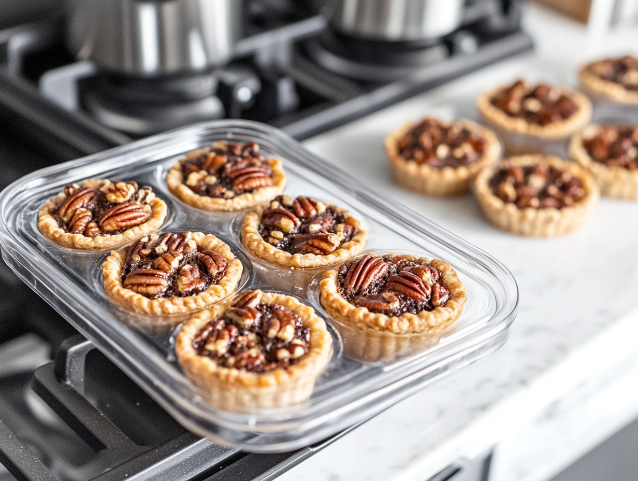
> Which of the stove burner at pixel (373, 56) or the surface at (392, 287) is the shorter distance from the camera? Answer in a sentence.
Of the stove burner at pixel (373, 56) and the surface at (392, 287), the one in front from the camera's view is the surface at (392, 287).
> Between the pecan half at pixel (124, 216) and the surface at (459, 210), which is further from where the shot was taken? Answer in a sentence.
Of the surface at (459, 210) and the pecan half at pixel (124, 216), the more remote from the camera is the surface at (459, 210).
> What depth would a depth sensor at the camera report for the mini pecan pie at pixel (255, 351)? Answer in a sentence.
The mini pecan pie at pixel (255, 351) is at a depth of 53.5 cm.
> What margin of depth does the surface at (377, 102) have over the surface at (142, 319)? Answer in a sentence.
Seen from the camera, the surface at (377, 102) lies further off than the surface at (142, 319) by about 28.0 cm.
